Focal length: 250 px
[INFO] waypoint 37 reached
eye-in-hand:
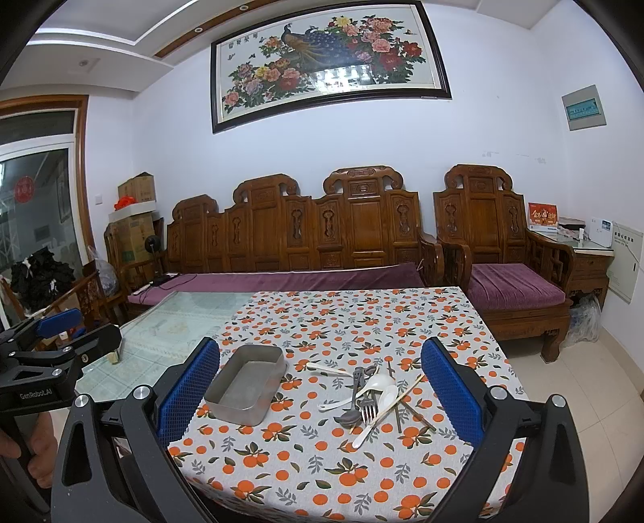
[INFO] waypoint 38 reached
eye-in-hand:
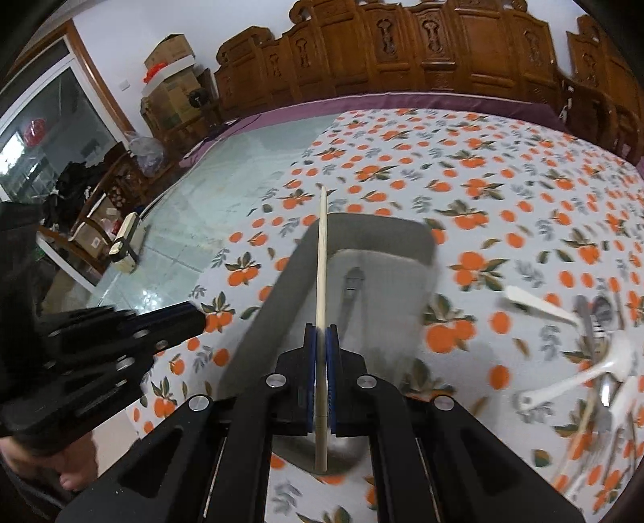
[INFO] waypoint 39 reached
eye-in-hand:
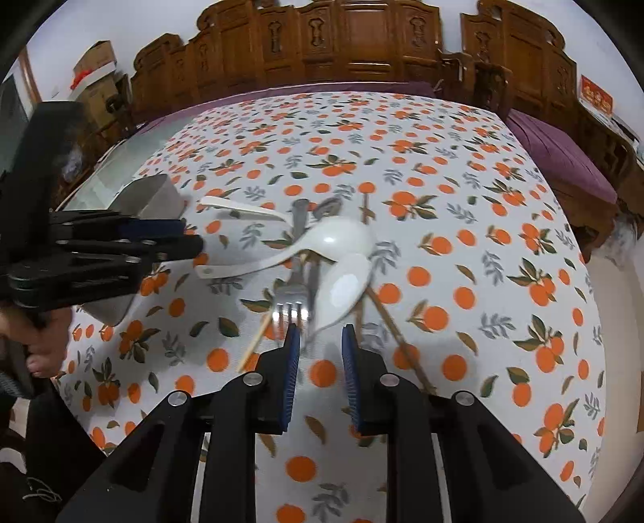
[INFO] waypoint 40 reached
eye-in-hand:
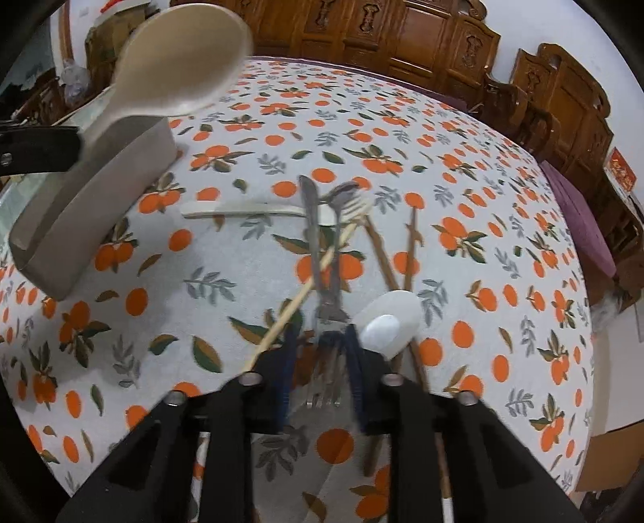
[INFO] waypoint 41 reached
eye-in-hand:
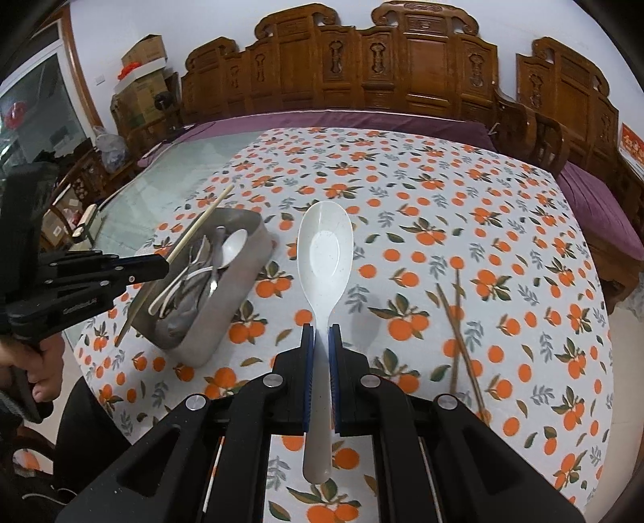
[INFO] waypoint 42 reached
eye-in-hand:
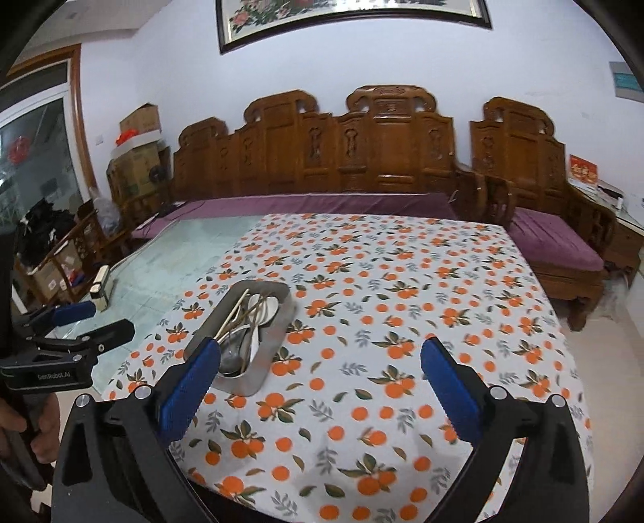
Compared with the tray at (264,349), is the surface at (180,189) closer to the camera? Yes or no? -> No
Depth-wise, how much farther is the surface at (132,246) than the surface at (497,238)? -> 880 mm
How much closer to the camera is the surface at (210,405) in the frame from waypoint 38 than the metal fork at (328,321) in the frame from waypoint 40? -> 82 mm
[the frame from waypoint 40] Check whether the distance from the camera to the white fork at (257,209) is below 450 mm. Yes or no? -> Yes
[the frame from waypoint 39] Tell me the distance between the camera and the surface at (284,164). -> 324 mm
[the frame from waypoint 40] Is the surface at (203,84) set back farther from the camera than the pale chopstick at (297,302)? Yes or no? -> No
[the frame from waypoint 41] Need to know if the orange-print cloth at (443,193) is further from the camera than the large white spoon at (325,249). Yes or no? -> Yes
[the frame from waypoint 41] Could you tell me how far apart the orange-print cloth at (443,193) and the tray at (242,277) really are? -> 346 mm
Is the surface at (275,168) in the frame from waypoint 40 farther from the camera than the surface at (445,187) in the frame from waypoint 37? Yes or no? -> No
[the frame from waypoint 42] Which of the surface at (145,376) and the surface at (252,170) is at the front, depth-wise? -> The surface at (145,376)
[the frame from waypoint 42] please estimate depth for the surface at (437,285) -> 469 mm
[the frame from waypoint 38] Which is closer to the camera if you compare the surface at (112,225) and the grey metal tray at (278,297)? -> The grey metal tray at (278,297)
